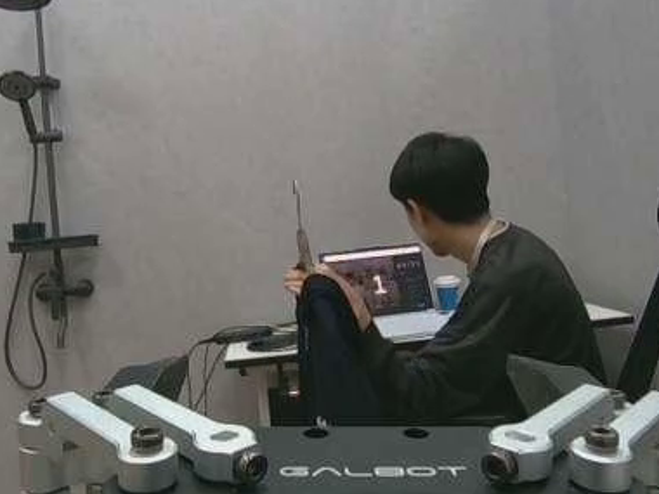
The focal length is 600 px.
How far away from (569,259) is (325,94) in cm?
115.9

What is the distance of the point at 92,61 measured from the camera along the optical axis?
6.810 feet

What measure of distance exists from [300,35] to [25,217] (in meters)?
1.19

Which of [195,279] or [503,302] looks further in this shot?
[195,279]

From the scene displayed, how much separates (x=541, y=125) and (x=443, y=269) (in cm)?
70.0

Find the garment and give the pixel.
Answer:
[332, 361]

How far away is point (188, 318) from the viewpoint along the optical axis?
7.154 ft

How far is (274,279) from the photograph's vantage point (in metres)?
2.21

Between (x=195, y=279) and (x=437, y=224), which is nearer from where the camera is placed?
(x=437, y=224)

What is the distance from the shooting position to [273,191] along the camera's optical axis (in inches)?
86.81

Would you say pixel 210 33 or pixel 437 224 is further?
pixel 210 33

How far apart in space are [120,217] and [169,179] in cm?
21.7

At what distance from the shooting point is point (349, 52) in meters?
2.22

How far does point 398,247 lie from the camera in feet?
6.93

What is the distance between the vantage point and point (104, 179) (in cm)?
211.3

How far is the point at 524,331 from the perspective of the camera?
1187mm

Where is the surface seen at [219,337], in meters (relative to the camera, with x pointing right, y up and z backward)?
(-0.354, -0.286, -1.978)

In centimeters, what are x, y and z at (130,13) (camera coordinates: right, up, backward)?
(-71.4, 84.3, -207.8)
